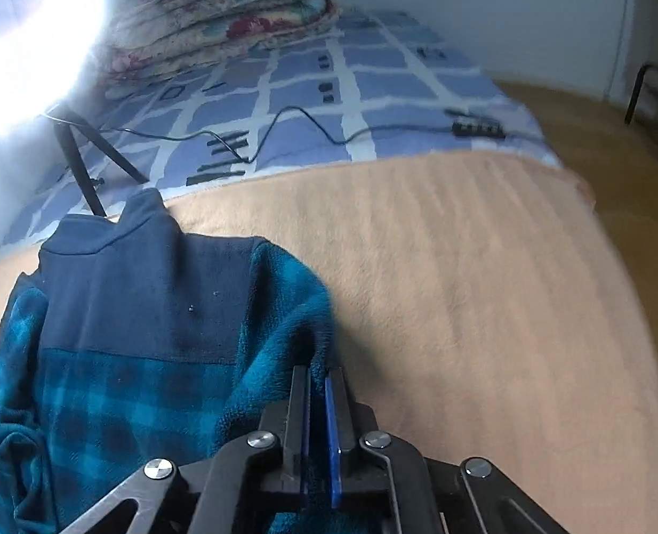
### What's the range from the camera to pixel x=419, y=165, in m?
around 0.320 m

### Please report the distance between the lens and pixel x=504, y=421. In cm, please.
around 17.3 cm

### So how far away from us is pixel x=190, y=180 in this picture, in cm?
around 38.2 cm

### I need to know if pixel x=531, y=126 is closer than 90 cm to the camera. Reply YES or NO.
YES

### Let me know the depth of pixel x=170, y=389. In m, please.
around 0.203 m

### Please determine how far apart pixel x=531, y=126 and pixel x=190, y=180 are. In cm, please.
around 46.5 cm

